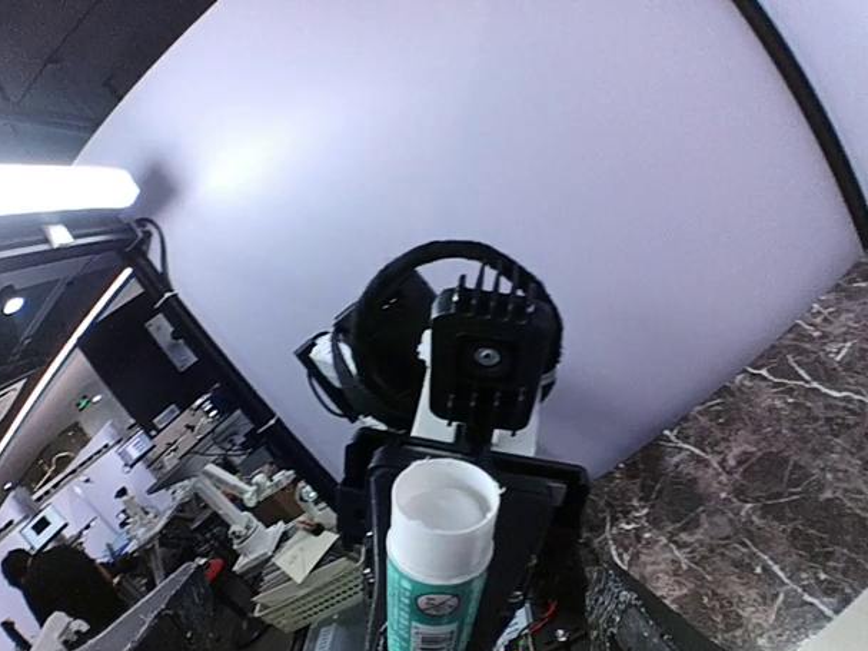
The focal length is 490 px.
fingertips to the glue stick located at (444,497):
0.023 metres
